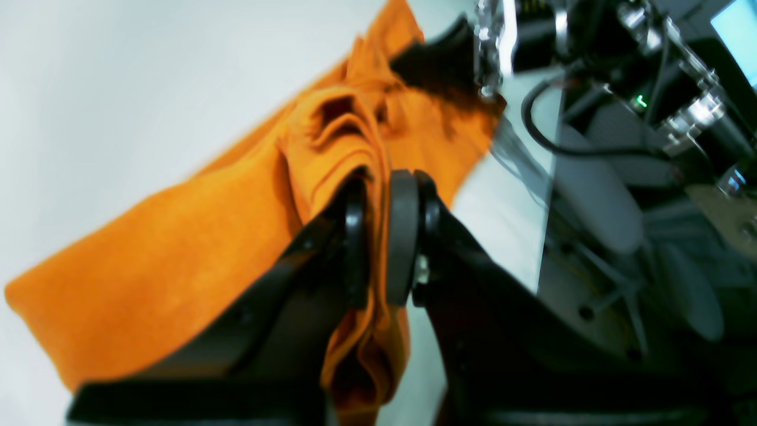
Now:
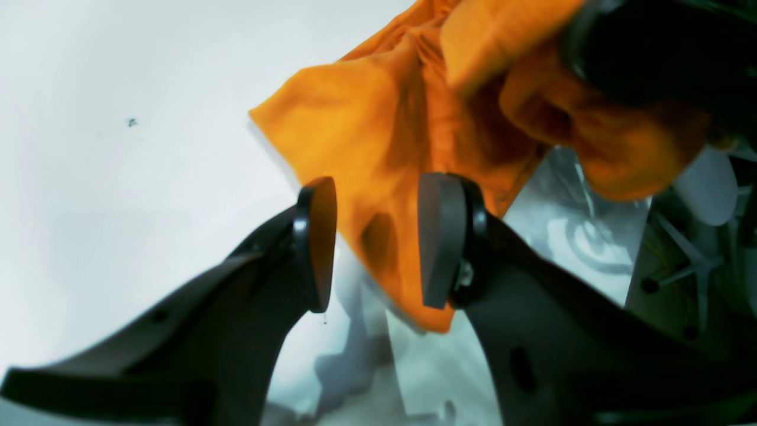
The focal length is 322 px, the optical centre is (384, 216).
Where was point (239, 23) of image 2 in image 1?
[37, 120]
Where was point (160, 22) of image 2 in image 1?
out of view
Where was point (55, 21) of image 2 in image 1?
out of view
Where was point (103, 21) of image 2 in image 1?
out of view
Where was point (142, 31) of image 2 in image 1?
out of view
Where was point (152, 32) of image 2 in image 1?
out of view
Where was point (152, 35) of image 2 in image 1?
out of view
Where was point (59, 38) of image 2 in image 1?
out of view
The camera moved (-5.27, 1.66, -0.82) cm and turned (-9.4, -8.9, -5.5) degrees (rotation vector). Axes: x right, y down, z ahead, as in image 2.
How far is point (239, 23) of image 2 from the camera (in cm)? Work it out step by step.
In image 1: (37, 120)
Lens distortion: too large to triangulate
Depth by eye ≈ 15.9 cm
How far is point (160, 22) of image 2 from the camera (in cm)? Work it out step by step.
In image 1: out of view, so can't triangulate
Depth by eye ≈ 14.1 cm
